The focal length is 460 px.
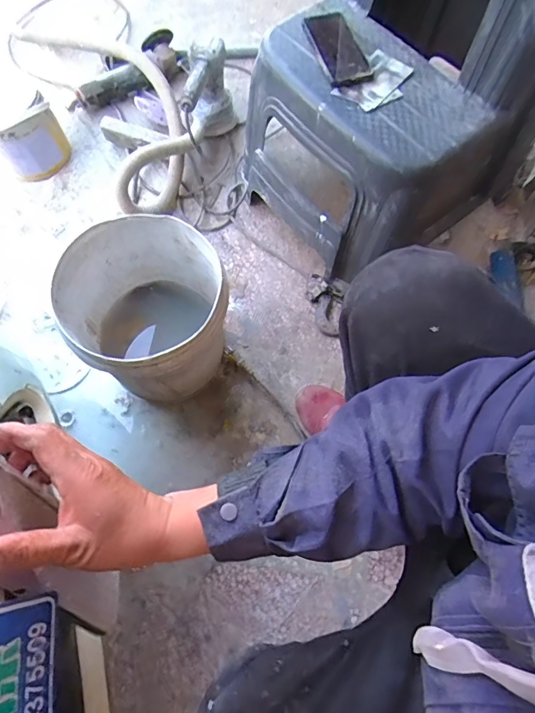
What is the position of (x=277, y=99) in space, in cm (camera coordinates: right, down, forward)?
(1.8, -45.5, 81.3)

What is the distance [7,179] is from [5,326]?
362 millimetres

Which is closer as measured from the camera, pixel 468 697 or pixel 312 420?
pixel 468 697

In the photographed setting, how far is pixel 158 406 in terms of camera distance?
88.4 centimetres

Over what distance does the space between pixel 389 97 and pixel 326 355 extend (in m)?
0.47

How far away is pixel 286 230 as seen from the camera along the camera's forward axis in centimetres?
103.8

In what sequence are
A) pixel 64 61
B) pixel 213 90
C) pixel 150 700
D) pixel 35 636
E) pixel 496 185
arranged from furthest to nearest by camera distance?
pixel 64 61
pixel 213 90
pixel 496 185
pixel 150 700
pixel 35 636

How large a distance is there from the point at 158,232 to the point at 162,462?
1.359 ft

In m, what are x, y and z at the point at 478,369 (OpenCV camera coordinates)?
(0.166, 0.010, 0.362)

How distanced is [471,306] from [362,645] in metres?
0.37

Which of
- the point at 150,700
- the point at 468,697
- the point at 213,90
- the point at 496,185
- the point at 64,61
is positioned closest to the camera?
the point at 468,697

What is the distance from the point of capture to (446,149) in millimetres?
717

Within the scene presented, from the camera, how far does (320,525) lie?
367 millimetres

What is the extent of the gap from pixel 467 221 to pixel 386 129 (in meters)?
0.40

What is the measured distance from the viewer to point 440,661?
0.29 m

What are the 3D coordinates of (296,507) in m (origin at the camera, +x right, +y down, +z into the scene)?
(0.023, 0.122, 0.371)

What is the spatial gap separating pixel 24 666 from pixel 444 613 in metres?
0.30

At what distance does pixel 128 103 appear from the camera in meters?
1.15

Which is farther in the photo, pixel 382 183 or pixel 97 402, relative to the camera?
pixel 97 402

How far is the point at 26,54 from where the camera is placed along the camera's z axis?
4.064 ft

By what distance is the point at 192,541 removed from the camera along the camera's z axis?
0.39 m

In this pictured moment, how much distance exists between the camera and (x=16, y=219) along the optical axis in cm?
104.4

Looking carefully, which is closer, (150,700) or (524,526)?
(524,526)
